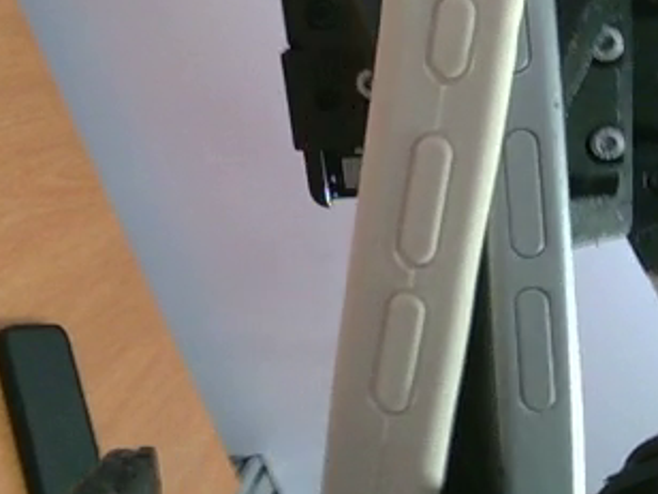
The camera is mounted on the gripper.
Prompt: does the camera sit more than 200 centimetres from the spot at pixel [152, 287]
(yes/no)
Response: No.

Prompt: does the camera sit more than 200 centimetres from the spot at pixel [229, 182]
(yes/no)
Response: No.

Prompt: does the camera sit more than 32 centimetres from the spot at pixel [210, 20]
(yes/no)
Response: Yes.

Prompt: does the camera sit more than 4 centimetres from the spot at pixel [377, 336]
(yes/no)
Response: Yes.

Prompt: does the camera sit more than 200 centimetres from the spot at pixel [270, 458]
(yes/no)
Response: No.

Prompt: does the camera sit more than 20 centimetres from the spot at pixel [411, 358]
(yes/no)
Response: No.

